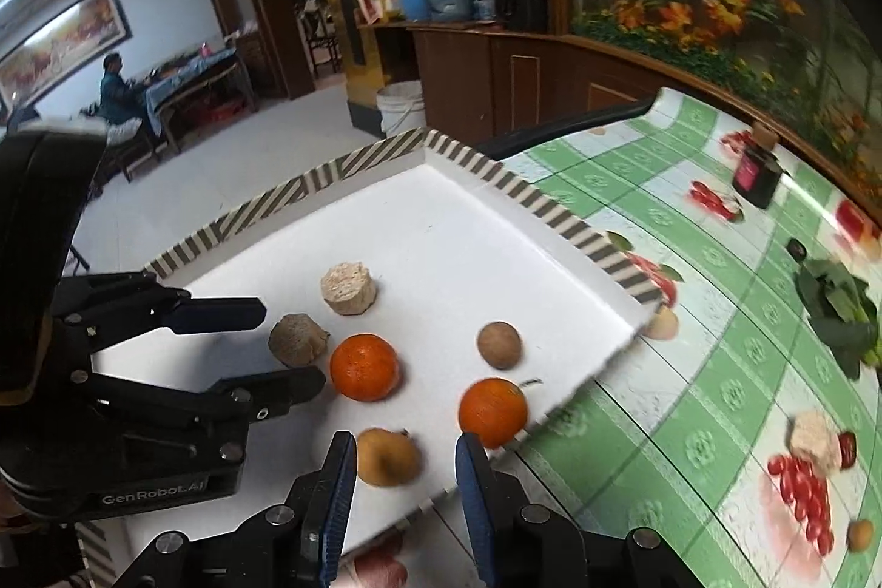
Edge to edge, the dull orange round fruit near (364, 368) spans 1.3 inches.
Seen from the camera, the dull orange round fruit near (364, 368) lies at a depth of 6.7 inches.
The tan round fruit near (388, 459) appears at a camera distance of 6.0 inches.
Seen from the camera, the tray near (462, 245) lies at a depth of 9.3 inches.
